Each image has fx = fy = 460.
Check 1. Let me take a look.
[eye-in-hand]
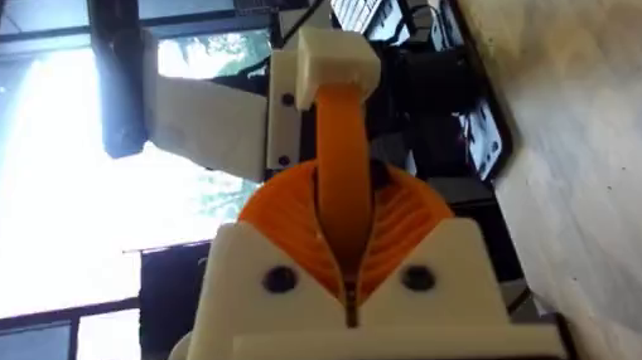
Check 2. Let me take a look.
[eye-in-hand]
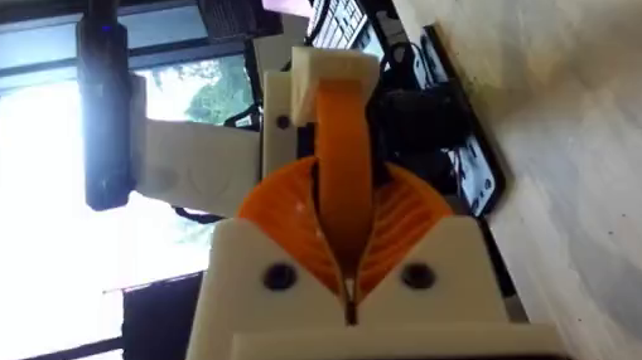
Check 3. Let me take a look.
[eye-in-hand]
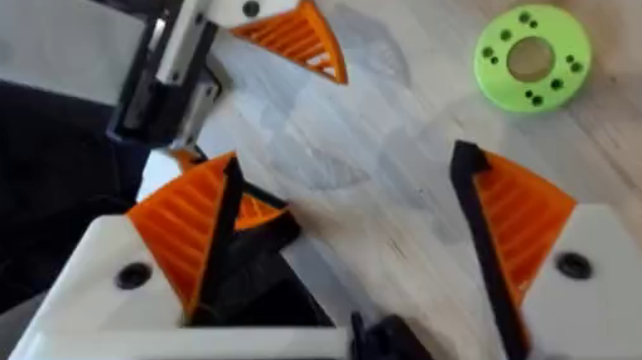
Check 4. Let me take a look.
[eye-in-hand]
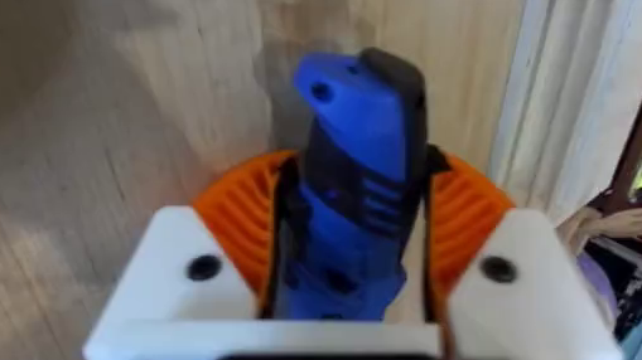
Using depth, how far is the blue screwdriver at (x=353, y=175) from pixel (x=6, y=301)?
0.11 m
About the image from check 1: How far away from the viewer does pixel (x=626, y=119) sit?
0.25 m
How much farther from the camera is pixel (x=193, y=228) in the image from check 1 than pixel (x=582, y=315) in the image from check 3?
2.60 m
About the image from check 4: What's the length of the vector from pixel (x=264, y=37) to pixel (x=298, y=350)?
0.11 m
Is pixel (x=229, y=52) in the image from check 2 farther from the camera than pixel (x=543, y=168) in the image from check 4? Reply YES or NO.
YES
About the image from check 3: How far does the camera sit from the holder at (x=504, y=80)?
0.38 m
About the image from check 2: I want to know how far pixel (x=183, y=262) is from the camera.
2.63 m
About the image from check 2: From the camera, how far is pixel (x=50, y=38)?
3.49 m
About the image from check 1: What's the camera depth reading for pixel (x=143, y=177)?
2.85 m
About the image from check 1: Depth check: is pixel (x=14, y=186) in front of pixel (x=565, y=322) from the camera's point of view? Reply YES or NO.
NO
